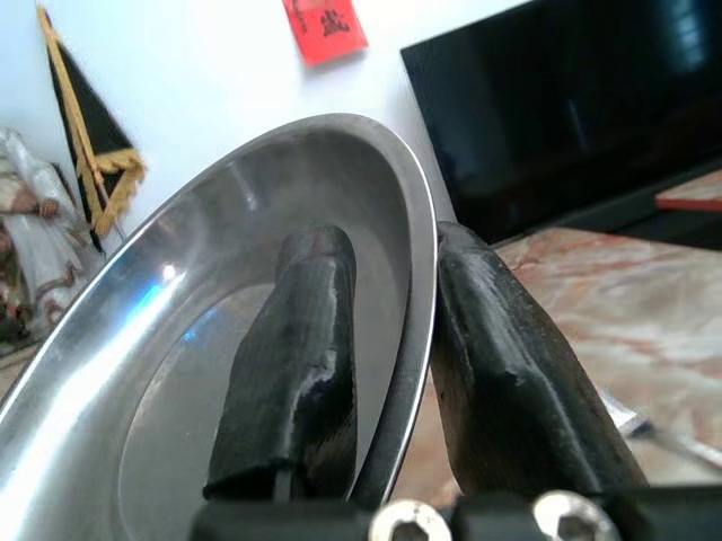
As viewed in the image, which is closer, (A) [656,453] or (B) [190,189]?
(B) [190,189]

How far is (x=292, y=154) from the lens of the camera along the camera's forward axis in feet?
0.548

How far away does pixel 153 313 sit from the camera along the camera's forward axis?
0.211 metres

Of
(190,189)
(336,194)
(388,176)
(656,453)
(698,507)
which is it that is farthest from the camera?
(656,453)

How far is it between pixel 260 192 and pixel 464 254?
5.17 inches

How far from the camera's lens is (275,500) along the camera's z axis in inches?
2.47

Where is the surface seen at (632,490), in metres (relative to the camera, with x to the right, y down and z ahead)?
(0.036, 0.030, 0.060)

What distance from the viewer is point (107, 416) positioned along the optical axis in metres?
0.192

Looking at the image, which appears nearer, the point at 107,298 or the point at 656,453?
the point at 107,298

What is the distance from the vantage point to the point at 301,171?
0.169m

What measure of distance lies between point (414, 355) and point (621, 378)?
0.392 m

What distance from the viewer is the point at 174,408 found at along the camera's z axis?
0.177 m

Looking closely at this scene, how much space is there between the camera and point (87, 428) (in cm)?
19.0

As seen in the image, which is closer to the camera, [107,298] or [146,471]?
[146,471]

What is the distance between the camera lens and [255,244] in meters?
0.196

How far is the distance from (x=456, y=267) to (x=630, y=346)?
43.4 centimetres

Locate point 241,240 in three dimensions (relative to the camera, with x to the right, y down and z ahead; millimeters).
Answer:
(-53, -12, 201)

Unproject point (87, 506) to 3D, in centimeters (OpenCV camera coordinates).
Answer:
(-10.3, 9.0, 16.9)

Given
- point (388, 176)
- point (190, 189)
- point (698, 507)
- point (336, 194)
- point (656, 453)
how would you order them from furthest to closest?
point (656, 453)
point (190, 189)
point (336, 194)
point (388, 176)
point (698, 507)

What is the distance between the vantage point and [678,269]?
541 millimetres

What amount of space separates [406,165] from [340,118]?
0.149 ft

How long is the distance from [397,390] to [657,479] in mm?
287

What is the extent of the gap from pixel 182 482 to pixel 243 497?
103 mm
